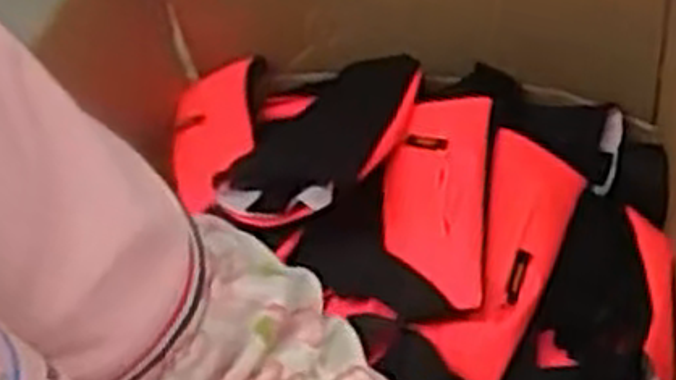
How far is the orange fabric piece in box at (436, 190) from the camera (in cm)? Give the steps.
Endpoints: (470, 95), (460, 312)
True size ≈ 18.0 cm
Apparent size = √((470 - 460)² + (312 - 95)²) = 217 px
Focal length ≈ 1160 px
Depth = focal length × true size / apparent size = 1160 × 18.0 / 217 = 96.2 cm
